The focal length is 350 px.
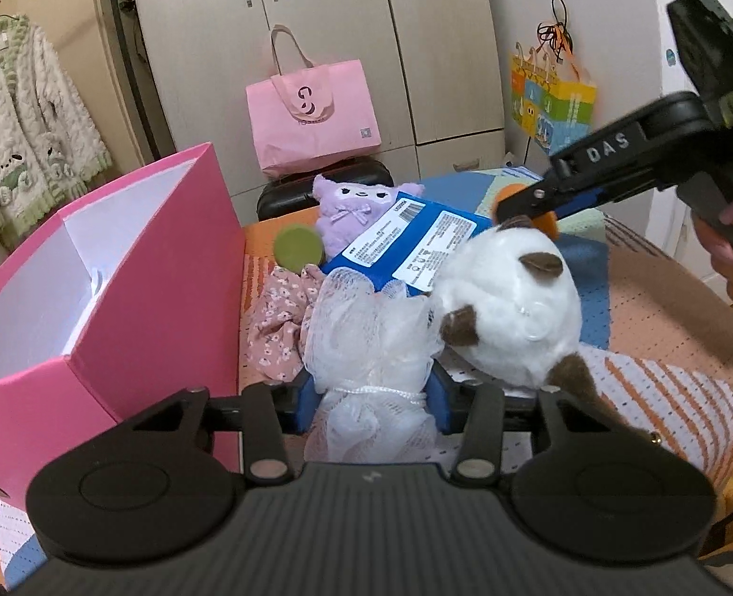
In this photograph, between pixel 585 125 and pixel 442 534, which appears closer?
pixel 442 534

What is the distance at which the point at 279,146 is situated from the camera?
2.638 feet

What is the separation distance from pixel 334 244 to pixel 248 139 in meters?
0.802

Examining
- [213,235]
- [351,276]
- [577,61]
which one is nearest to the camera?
[351,276]

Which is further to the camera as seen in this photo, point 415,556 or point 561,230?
point 561,230

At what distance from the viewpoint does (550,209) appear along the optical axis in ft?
0.562

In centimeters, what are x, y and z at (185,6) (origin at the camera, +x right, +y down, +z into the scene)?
(-49.4, -77.9, 60.8)

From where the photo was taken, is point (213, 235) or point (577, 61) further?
point (577, 61)

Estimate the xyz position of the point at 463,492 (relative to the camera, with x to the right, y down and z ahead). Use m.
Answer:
(0.017, 0.034, 0.053)

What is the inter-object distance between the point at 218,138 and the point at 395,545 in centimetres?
103.9

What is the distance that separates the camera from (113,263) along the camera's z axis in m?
0.319

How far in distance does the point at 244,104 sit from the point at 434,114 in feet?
1.870

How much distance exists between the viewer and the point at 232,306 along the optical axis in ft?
0.772

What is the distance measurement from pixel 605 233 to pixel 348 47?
88.2 centimetres

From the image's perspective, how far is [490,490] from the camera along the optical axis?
0.054m

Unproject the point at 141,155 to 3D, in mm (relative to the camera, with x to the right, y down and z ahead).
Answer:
(-733, -455, 909)

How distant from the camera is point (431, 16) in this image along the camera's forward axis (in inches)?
30.96

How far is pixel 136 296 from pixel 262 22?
96.7 centimetres

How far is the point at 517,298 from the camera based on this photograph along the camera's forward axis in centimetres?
13.8

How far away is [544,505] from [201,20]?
43.00 inches

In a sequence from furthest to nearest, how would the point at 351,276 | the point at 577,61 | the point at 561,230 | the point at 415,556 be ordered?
the point at 577,61, the point at 561,230, the point at 351,276, the point at 415,556

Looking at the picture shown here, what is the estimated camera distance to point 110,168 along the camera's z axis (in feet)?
2.915

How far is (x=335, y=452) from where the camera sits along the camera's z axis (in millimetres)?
122
